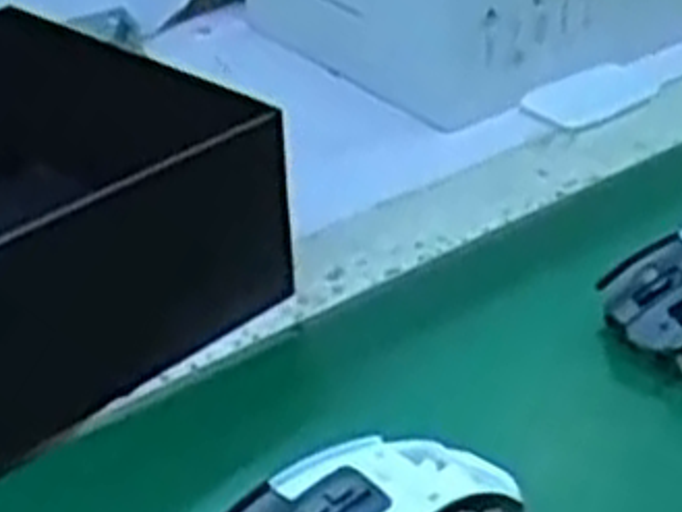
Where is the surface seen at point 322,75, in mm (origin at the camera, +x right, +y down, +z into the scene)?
(-10, -99, 812)

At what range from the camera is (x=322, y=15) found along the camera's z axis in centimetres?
80.7

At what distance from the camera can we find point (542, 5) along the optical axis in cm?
74.5

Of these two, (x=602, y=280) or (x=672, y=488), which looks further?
(x=602, y=280)

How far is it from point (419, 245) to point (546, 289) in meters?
0.068

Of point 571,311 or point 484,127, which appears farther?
point 484,127

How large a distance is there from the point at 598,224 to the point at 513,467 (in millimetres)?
162

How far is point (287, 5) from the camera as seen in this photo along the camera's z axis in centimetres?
83.6

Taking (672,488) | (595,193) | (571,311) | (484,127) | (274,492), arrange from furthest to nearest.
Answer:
(484,127) → (595,193) → (571,311) → (672,488) → (274,492)

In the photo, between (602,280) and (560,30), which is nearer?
(602,280)

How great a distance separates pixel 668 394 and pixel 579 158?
19.0 centimetres

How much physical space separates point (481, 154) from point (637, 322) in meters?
0.192

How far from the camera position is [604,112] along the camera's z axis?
0.744m

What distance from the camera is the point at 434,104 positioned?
0.760m

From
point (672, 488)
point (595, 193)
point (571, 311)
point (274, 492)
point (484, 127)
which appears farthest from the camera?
point (484, 127)

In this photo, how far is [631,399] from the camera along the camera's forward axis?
0.553 m

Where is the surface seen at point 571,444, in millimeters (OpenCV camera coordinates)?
(82, 67, 528)

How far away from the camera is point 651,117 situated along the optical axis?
0.739 meters

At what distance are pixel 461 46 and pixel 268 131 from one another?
0.190 metres

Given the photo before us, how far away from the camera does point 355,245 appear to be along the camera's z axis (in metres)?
0.650

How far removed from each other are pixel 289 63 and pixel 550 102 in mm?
167

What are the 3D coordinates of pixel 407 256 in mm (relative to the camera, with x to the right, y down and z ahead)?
(29, 0, 643)

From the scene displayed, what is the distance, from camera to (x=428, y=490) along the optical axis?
0.465 metres
